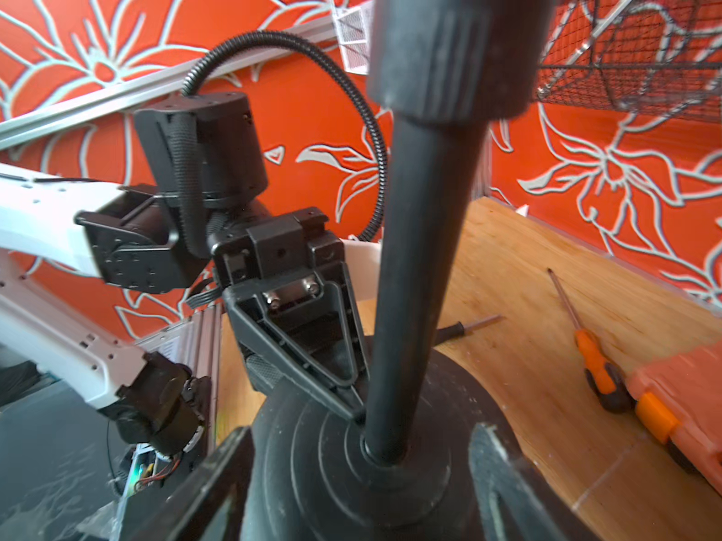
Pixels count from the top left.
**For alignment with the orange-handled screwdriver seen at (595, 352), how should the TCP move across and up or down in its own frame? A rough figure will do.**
30 cm to the right, then 18 cm down

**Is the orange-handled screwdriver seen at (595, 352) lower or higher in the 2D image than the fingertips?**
higher

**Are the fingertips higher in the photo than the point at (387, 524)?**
yes

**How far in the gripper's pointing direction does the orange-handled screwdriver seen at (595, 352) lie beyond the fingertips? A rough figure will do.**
25 cm

